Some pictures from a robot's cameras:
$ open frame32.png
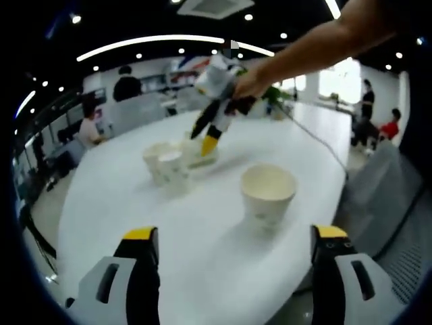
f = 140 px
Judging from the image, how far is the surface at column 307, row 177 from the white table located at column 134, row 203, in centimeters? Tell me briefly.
My estimate is 40.8cm.
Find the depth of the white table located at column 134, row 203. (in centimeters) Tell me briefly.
Its depth is about 26.2cm.
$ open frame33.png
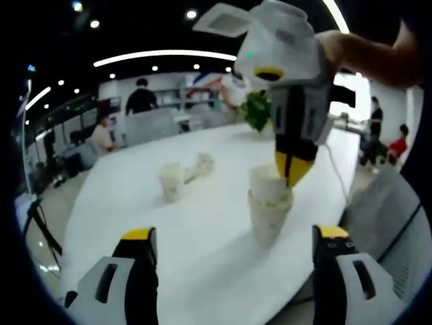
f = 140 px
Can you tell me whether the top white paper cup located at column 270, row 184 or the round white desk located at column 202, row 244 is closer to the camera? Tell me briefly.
The top white paper cup.
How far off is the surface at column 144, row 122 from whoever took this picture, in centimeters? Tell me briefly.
That's 98.0cm.
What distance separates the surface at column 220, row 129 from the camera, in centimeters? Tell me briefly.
126.5cm from the camera.
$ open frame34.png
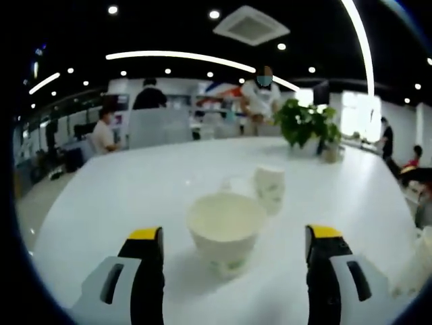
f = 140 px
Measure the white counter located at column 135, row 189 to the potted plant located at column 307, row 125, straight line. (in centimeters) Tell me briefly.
Around 70.4cm, point to point.
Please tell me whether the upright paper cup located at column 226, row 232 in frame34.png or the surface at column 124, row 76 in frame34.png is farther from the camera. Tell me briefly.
It's the surface at column 124, row 76 in frame34.png.
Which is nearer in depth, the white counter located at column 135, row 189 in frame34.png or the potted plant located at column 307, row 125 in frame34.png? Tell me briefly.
The white counter, it seems.
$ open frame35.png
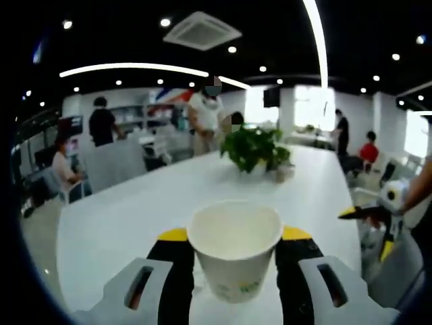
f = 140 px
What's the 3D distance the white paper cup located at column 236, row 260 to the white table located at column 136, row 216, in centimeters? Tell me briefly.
Roughly 56.0cm.
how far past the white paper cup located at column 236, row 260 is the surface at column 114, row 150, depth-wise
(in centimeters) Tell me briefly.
Close to 64.5cm.
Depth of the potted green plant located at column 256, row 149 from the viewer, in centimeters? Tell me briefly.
Roughly 67.2cm from the viewpoint.
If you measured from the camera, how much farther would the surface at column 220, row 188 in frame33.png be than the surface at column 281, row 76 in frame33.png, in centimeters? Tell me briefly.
My estimate is 29.8cm.
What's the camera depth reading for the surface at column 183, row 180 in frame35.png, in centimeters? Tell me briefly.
78.5cm or so.
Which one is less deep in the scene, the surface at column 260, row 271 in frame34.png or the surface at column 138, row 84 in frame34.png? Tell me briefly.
The surface at column 260, row 271 in frame34.png is nearer.
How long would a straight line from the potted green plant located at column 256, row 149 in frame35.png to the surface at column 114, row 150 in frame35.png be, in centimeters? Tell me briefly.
~88.8cm
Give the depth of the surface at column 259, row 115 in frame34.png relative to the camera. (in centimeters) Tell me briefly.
Roughly 131.3cm.
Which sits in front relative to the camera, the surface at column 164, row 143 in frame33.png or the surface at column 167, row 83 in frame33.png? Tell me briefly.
The surface at column 164, row 143 in frame33.png, by the look of it.
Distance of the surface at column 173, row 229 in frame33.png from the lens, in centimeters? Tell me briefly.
The depth is 25.7cm.
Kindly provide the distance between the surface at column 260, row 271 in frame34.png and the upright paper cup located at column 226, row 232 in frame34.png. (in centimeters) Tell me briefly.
That's roughly 8.7cm.
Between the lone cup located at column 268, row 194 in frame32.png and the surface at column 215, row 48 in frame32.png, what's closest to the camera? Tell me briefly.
The lone cup located at column 268, row 194 in frame32.png is closest.
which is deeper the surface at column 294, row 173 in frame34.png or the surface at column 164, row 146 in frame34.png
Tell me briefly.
My answer is the surface at column 164, row 146 in frame34.png.
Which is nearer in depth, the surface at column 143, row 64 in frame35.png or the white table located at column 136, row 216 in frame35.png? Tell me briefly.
That's the white table located at column 136, row 216 in frame35.png.
